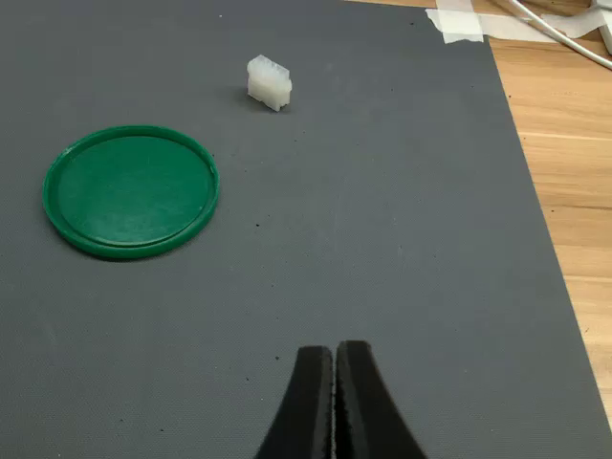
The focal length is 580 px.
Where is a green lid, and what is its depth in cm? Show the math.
Location: (132, 192)
Opposite edges: (42, 192), (218, 192)
Apparent span = 218 − 42 = 176 px
Actual span ≈ 8.5 cm
Distance from the camera = focal length × actual span / apparent span = 580 × 8.5 / 176 = 28.0 cm
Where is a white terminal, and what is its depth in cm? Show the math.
Location: (269, 82)
Opposite edges: (246, 70), (290, 95)
Apparent span = √((290 − 246)² + (95 − 70)²) = 51 px
Actual span ≈ 3.0 cm
Distance from the camera = focal length × actual span / apparent span = 580 × 3.0 / 51 = 34.1 cm
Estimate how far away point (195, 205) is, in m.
0.299
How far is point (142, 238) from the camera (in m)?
0.283
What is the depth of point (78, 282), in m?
0.270
